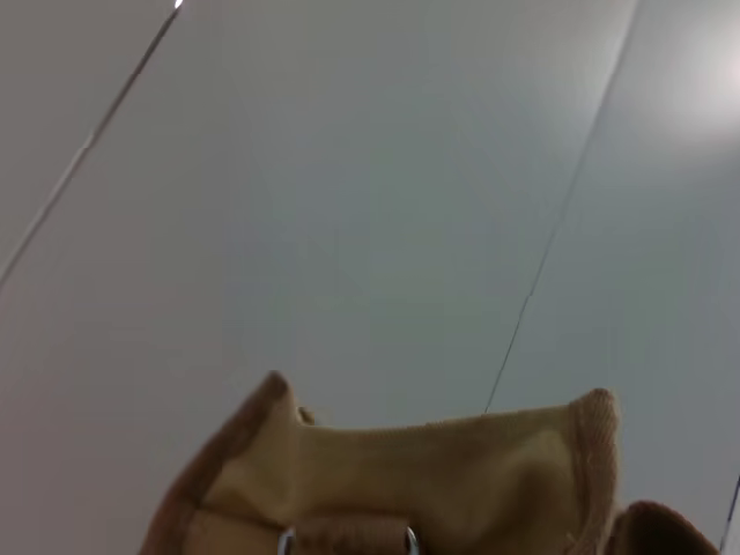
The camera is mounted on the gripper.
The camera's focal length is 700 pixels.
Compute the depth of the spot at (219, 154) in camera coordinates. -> 48.9 cm, roughly.
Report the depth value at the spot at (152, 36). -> Depth: 46.3 cm.
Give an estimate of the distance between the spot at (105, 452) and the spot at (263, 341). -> Best guess: 12.6 cm.
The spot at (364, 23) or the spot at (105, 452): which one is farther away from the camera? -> Looks like the spot at (364, 23).
